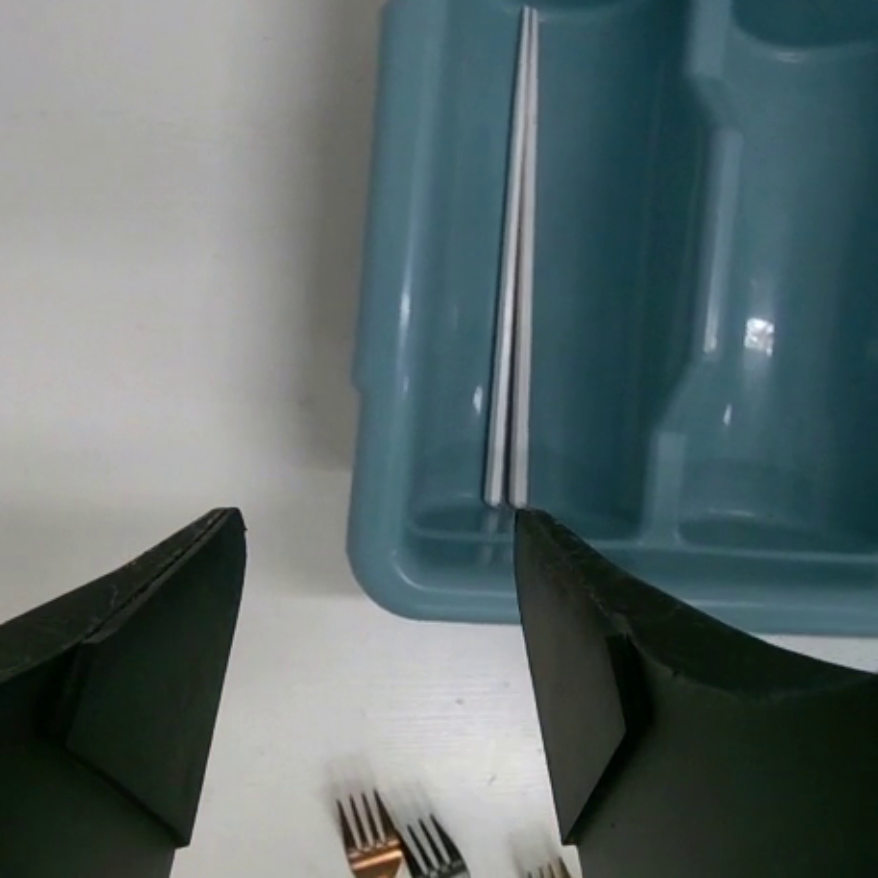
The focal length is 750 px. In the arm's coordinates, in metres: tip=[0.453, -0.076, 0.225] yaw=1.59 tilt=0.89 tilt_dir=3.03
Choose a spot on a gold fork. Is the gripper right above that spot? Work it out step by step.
Gold fork: at (369, 836)
Where the gripper would land: (327, 473)
Error right in the picture ≈ 0.019 m
Error up in the picture ≈ -0.179 m
Picture right, in the arm's axes = (cos(yaw), sin(yaw)) = (cos(1.59), sin(1.59)) = (-0.019, 1.000)
Picture up, in the arm's axes = (-sin(yaw), cos(yaw)) = (-1.000, -0.019)
Move = error right × picture right + error up × picture up = 0.019 × (-0.019, 1.000) + (-0.179) × (-1.000, -0.019) = (0.179, 0.022) m
Target = tip + move = (0.453, -0.076) + (0.179, 0.022) = (0.632, -0.054) m
Distance to move = √(0.179² + 0.022²) = 0.180 m
Lined up (within 0.02 m)? 0.180 ≥ 0.02, so no
